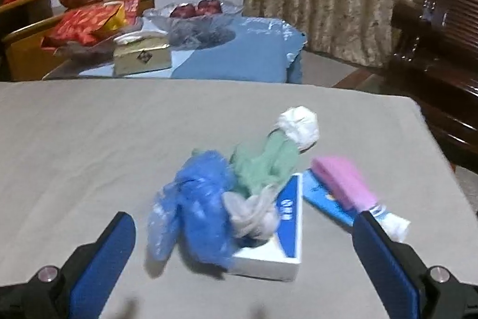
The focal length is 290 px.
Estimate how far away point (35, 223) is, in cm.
24.1
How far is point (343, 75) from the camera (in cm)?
185.0
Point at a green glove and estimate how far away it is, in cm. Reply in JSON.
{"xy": [266, 160], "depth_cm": 26.9}
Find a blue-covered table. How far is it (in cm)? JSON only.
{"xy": [242, 52], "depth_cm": 65.8}
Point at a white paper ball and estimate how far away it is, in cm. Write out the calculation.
Pixel: (299, 123)
Endpoints: (285, 111), (317, 141)
Size in pixels = √((317 - 285)² + (141 - 111)²) = 44 px
Physical size ≈ 5.4 cm
Distance from the camera = focal length · physical size / size in pixels = 290 · 5.4 / 44 = 35.6 cm
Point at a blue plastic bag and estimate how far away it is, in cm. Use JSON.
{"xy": [195, 212], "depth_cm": 20.0}
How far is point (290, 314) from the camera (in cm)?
19.0
